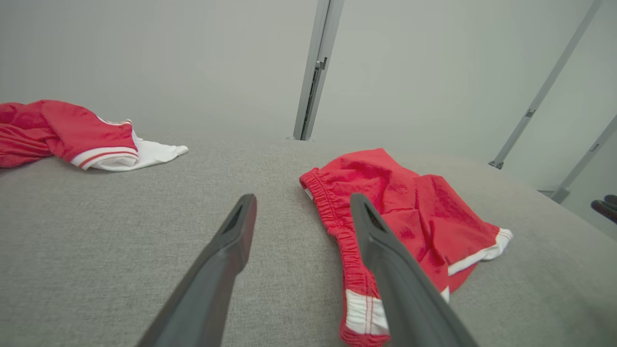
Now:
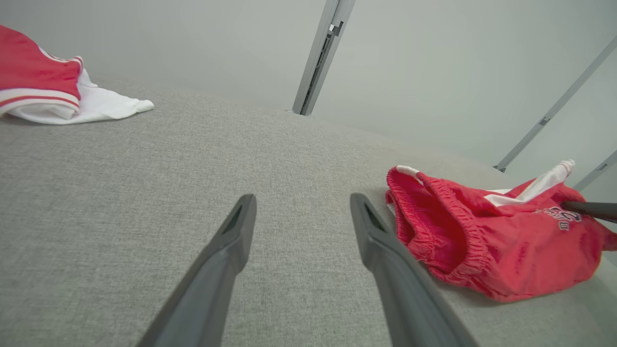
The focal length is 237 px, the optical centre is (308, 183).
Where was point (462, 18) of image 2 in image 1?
[431, 37]
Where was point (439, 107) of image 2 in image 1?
[426, 115]
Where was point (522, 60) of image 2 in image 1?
[494, 62]
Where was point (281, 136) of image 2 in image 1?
[287, 159]
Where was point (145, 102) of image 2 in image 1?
[181, 147]
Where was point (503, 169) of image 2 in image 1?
[500, 164]
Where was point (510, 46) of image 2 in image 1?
[480, 53]
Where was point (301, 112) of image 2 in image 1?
[301, 137]
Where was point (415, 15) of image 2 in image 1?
[388, 42]
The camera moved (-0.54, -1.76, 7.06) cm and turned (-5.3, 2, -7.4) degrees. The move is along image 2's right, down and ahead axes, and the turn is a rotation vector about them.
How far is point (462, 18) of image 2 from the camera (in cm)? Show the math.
In image 1: (431, 37)
Lens distortion: too large to triangulate
Estimated depth: about 65.5 cm
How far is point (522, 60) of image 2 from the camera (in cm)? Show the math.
In image 1: (494, 62)
Lens distortion: too large to triangulate
Estimated depth: about 77.0 cm
